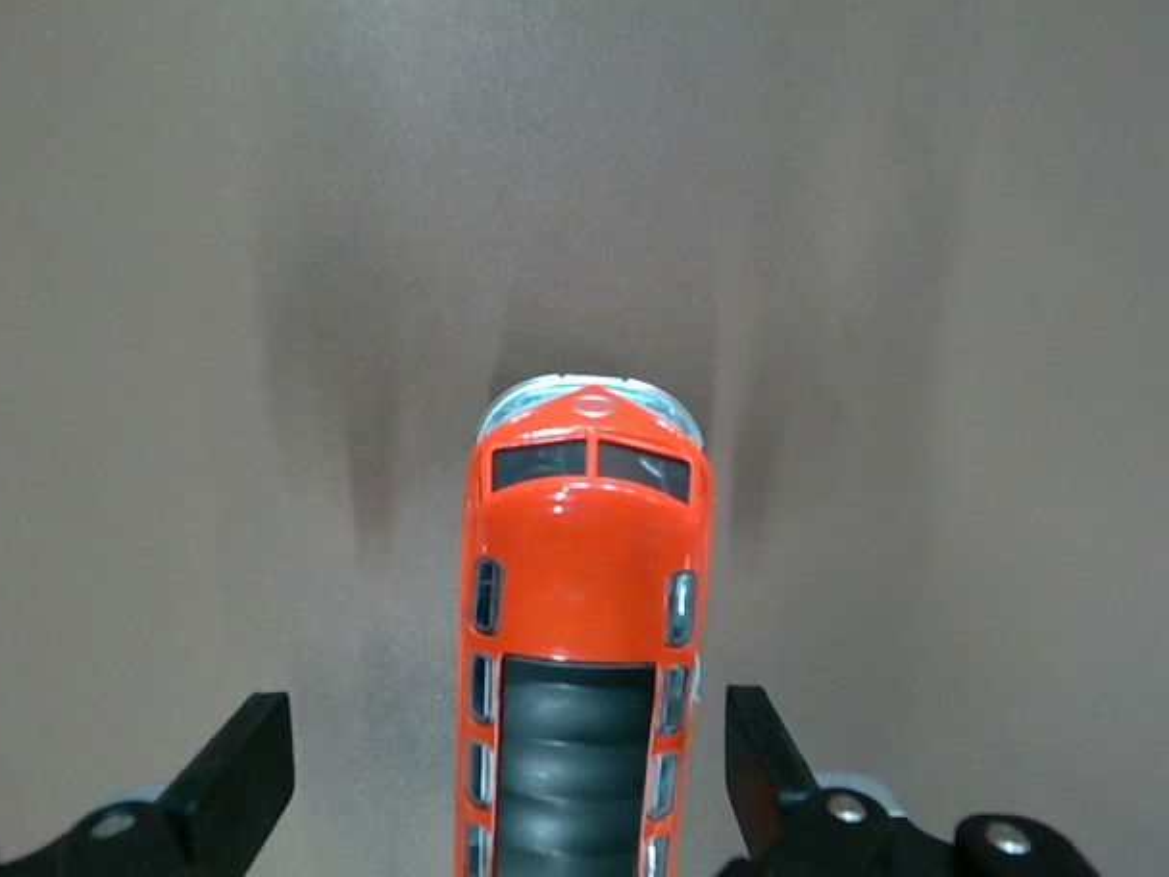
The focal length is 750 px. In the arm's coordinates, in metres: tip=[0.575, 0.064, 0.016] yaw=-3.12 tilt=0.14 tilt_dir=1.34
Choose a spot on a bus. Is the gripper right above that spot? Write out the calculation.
Bus: at (502, 772)
Going straight down, the gripper lands at: (512, 705)
Gap right in the image ≈ 0.002 m
Gap up in the image ≈ 0.008 m (measured parallel to the ground, though from here the point appears below the landing spot)
Image right, in the arm's axes = (cos(yaw), sin(yaw)) = (cos(-3.12), sin(-3.12)) = (-1.000, -0.022)
Image up, in the arm's axes = (-sin(yaw), cos(yaw)) = (0.022, -1.000)
Move = gap right · image right + gap up · image up = 0.002 · (-1.000, -0.022) + 0.008 · (0.022, -1.000) = (-0.002, -0.008) m
New position = tip + move = (0.575, 0.064) + (-0.002, -0.008) = (0.573, 0.056) m
Distance to move = √((-0.002)² + (-0.008)²) = 0.008 m
Lined up (within 0.02 m)? 0.008 < 0.02, so yes
